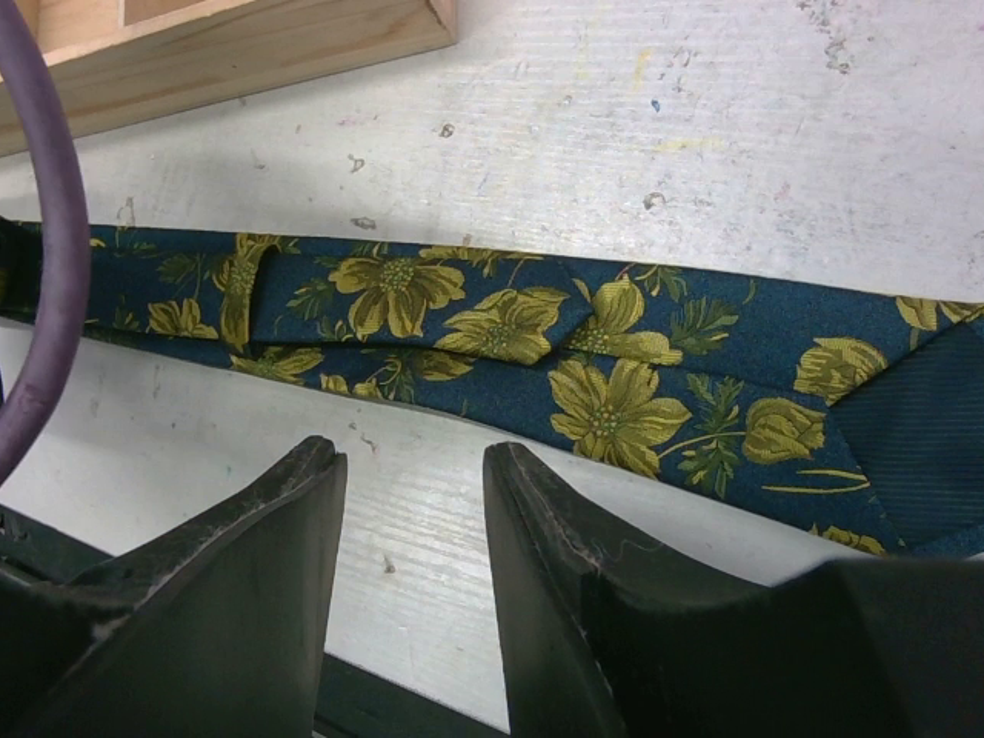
The gap between the jaw tips and the wooden tray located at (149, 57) is about 19.6 cm.
